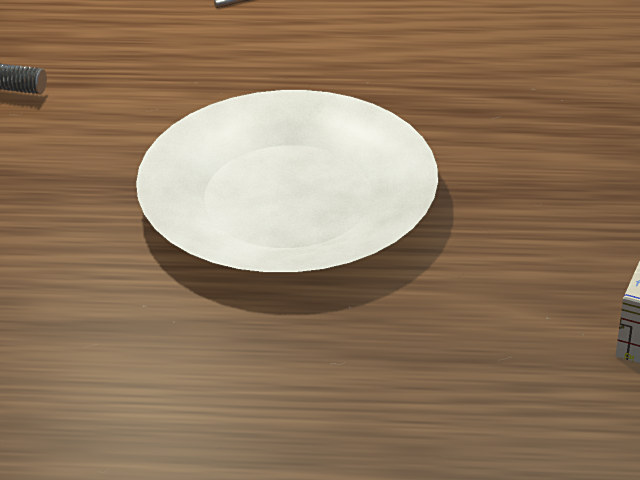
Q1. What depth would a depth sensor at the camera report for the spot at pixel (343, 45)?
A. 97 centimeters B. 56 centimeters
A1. A.

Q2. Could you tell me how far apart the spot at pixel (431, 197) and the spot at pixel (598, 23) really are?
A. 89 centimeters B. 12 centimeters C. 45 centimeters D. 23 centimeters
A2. D.

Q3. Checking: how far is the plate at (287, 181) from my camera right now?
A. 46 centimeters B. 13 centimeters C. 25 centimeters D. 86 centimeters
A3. D.

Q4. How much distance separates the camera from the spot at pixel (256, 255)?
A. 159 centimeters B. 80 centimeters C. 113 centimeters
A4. B.

